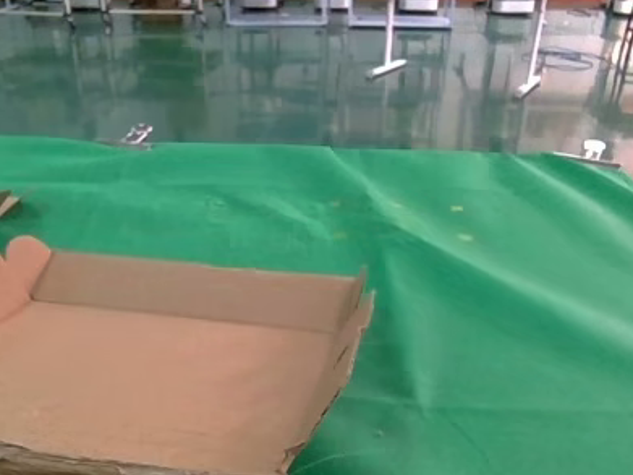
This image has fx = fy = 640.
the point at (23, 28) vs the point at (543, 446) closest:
The point at (543, 446)
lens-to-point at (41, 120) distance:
10.7 feet
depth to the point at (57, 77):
13.0 feet
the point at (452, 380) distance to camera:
1.2 feet
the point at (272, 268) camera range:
1.6 feet
